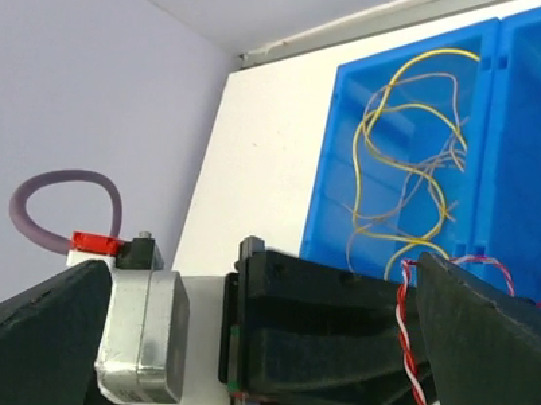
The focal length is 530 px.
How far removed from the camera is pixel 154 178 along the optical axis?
786 millimetres

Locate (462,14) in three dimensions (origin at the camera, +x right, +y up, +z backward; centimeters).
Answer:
(20.0, 19.6, -54.7)

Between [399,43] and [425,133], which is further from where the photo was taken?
[399,43]

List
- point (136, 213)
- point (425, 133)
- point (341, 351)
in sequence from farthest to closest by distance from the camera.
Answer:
1. point (136, 213)
2. point (425, 133)
3. point (341, 351)

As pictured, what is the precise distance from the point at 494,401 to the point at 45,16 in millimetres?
724

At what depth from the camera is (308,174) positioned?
632 millimetres

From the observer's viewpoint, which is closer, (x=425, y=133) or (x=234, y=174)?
(x=425, y=133)

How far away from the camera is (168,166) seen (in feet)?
2.631

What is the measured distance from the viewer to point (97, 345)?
139 millimetres

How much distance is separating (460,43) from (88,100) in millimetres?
508

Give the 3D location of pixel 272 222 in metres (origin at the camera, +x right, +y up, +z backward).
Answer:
(0.003, -0.024, -0.651)

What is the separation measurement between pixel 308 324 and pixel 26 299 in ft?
0.485

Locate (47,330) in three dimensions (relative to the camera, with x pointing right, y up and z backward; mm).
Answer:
(-46, -26, -110)

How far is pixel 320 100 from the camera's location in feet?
2.163

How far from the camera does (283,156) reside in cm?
67.8

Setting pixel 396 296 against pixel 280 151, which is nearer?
pixel 396 296

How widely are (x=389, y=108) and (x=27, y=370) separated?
42.7 centimetres

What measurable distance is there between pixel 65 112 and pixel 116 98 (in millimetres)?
75

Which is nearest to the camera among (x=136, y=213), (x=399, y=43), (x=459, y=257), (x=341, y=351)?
(x=341, y=351)

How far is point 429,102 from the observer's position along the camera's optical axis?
46.9 cm

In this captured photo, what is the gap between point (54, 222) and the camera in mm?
695

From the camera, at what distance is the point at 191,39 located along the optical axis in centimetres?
82.0

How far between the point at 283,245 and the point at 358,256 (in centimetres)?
16.7
